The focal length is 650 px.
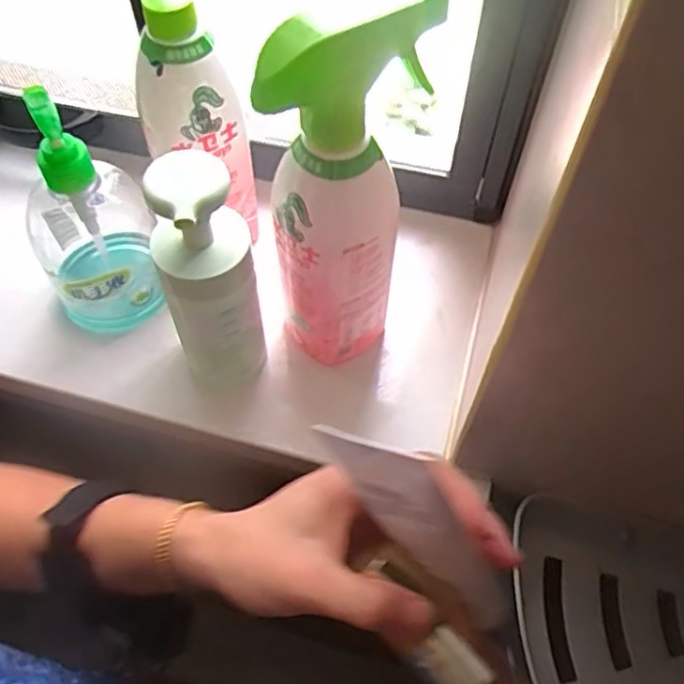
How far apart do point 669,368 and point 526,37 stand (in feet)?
0.752

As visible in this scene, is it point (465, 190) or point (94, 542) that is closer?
point (94, 542)

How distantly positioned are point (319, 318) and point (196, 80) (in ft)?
0.538

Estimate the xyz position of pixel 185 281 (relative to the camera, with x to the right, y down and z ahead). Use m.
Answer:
(-0.087, -0.033, 0.362)

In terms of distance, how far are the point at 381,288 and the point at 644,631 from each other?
0.279 meters

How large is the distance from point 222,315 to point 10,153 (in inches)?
12.31

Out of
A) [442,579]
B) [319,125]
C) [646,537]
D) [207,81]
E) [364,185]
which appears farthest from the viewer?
[646,537]

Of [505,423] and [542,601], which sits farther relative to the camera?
[542,601]

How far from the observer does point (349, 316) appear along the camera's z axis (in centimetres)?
41.7

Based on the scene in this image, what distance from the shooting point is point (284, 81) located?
29.2 cm

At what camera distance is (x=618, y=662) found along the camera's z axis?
0.408 metres

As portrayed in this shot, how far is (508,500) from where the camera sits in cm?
41.5

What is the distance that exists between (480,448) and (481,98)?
24.0 cm

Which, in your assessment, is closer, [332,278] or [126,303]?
[332,278]

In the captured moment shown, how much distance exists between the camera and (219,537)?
0.958 feet

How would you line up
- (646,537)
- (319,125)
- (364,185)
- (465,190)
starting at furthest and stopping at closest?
(465,190) > (646,537) > (364,185) > (319,125)

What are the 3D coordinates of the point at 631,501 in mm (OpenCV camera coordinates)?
(170, 94, 387)

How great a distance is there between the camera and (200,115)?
15.98 inches

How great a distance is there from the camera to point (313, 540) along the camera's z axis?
27.9cm

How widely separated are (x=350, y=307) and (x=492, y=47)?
0.189 m

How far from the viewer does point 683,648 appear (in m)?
0.413

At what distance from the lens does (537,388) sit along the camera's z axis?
1.111 feet

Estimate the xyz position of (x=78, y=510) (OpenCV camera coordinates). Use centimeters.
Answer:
(-13.7, 8.7, 33.0)
